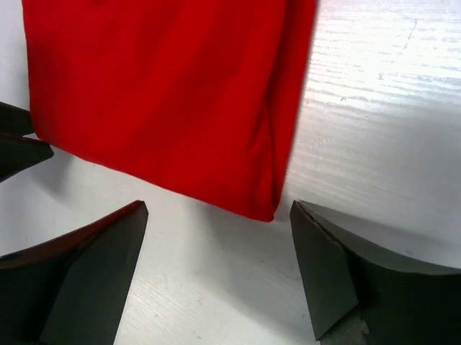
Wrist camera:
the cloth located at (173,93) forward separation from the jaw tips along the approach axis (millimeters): 64
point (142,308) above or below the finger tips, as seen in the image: below
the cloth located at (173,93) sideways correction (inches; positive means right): -1
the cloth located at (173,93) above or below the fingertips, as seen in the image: above
